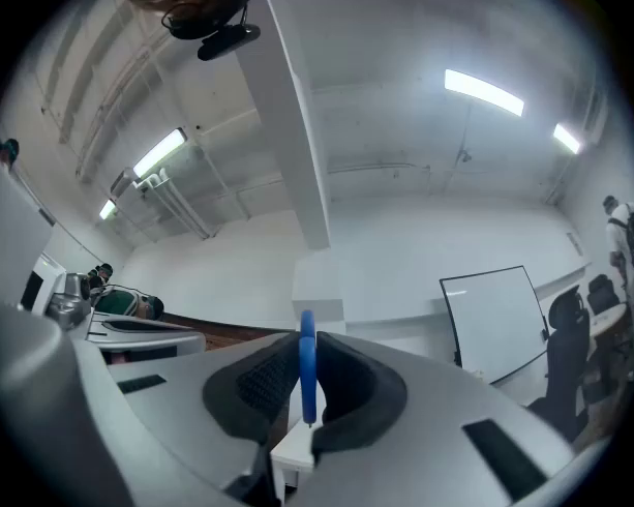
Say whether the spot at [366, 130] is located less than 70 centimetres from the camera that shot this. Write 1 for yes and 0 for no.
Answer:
0
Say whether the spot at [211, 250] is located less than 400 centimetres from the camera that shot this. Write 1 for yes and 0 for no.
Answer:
1
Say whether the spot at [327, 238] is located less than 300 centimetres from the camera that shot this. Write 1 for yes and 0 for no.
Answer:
1
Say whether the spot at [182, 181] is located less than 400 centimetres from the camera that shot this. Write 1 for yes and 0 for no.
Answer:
1
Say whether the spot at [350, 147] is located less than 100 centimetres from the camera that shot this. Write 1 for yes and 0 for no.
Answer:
0
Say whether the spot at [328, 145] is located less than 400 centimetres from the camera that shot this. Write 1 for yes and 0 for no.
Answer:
1
